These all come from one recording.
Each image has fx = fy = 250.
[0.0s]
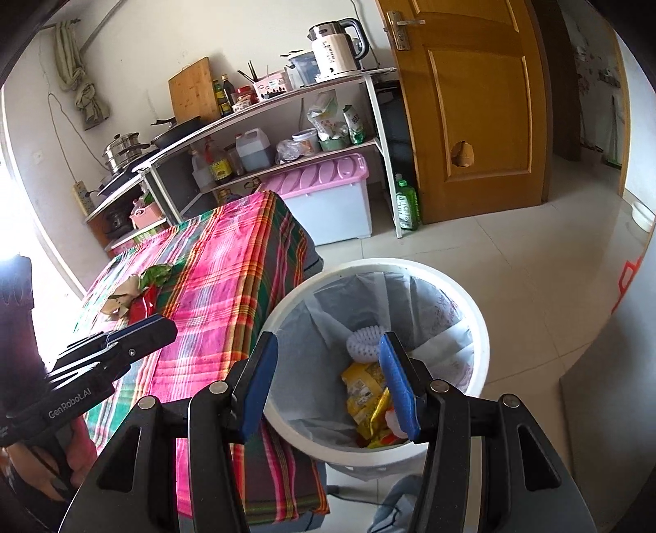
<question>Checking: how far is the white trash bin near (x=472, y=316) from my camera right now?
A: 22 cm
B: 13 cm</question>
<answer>A</answer>
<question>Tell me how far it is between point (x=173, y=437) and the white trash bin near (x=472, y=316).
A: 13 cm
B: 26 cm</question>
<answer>B</answer>
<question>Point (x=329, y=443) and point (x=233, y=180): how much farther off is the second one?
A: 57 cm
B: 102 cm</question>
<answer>B</answer>
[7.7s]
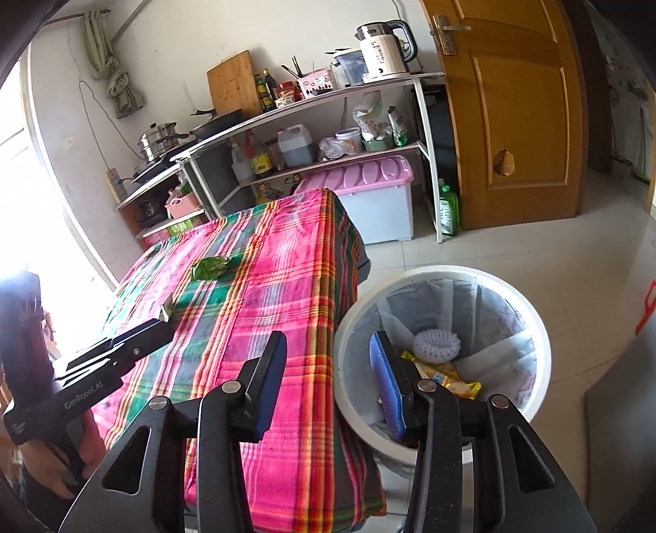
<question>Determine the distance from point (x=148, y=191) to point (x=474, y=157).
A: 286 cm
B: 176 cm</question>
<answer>B</answer>
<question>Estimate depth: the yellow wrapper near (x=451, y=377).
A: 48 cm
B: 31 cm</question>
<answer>B</answer>
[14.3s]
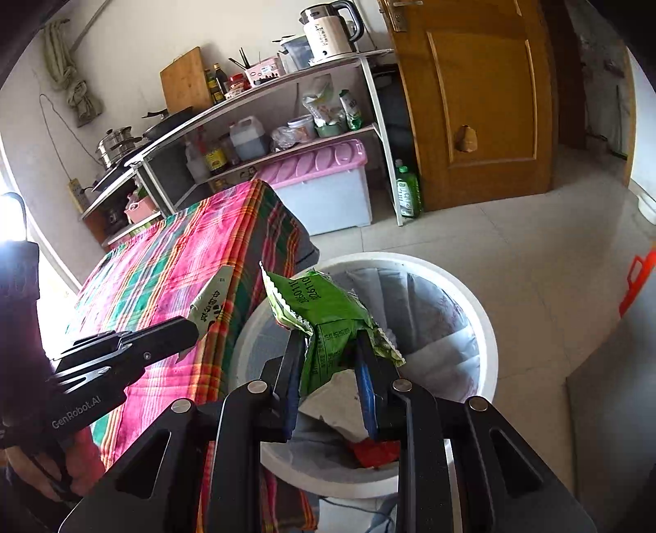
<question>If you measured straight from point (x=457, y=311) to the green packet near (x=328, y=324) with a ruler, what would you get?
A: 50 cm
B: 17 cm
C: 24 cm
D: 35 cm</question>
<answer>B</answer>
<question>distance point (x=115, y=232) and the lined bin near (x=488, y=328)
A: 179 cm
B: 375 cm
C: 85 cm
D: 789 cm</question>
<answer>A</answer>
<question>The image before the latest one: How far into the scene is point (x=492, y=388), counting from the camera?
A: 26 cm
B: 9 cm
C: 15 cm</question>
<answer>A</answer>
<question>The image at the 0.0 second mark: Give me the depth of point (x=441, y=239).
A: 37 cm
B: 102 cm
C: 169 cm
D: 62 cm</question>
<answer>B</answer>
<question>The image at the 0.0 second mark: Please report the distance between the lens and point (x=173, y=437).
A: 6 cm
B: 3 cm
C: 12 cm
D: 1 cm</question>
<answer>A</answer>
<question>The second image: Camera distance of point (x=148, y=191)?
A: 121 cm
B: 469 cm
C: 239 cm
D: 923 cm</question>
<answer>A</answer>
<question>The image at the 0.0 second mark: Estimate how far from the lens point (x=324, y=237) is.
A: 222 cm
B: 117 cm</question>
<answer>B</answer>
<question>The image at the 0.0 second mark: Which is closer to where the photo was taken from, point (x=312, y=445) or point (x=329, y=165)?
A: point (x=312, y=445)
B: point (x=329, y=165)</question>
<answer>A</answer>
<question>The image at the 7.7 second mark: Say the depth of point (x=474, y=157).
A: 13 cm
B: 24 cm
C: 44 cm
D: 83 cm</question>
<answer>D</answer>
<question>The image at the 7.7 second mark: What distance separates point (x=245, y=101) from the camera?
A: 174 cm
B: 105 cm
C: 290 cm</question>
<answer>B</answer>
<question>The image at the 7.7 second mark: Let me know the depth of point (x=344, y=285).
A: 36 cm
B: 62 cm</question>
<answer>A</answer>
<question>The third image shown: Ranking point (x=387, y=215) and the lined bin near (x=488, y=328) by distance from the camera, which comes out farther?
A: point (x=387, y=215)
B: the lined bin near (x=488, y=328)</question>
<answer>A</answer>
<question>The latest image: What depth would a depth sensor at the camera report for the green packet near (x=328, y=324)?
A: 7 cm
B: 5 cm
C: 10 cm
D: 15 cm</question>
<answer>C</answer>
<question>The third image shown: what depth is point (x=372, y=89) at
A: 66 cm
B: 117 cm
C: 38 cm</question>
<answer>A</answer>
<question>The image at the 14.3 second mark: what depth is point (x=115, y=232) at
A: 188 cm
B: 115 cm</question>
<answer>B</answer>
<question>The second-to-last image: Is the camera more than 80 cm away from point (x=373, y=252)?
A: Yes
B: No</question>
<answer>A</answer>
